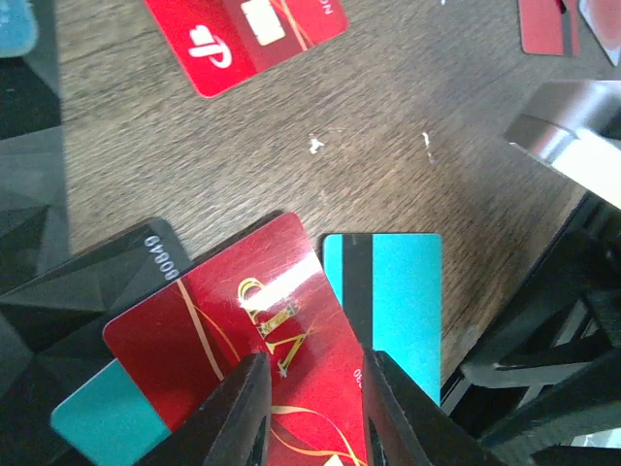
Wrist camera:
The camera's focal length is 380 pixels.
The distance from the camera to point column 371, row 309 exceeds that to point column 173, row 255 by 34 mm.
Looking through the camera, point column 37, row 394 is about 74 mm away.
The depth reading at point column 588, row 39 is 205 mm.
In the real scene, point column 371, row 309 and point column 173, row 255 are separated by 64 mm, point to point.
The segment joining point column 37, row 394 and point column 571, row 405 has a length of 138 mm.
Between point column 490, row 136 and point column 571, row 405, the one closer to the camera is point column 571, row 405.
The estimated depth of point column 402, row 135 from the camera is 129 mm.
